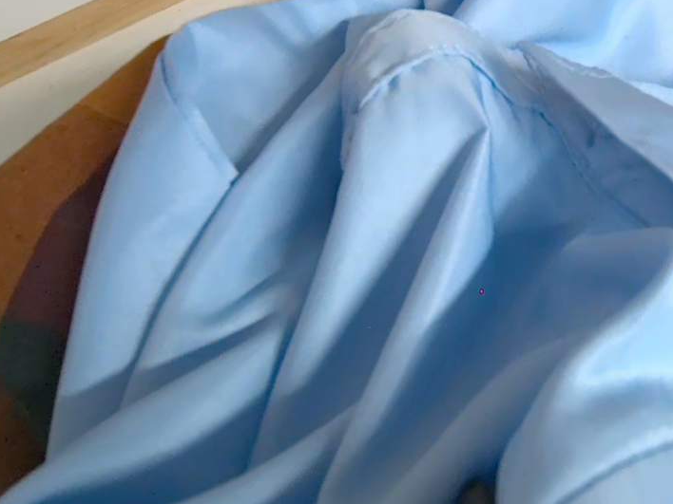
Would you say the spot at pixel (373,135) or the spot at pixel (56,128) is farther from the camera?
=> Looking at the spot at pixel (373,135) and the spot at pixel (56,128), the one further back is the spot at pixel (56,128).
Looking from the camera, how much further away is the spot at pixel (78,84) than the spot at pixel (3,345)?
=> The camera's distance to the spot at pixel (78,84) is greater than its distance to the spot at pixel (3,345) by 7.1 inches.
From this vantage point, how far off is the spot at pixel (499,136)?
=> The range from the camera to the spot at pixel (499,136) is 5.6 inches.
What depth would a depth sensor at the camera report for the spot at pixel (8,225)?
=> The spot at pixel (8,225) is at a depth of 6.4 inches.
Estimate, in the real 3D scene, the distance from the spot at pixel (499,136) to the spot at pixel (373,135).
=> The spot at pixel (373,135) lies at a distance from the spot at pixel (499,136) of about 1.1 inches.
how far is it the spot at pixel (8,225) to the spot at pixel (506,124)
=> The distance separating the spot at pixel (8,225) and the spot at pixel (506,124) is roughly 4.4 inches.
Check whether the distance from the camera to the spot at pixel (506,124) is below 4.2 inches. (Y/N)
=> N
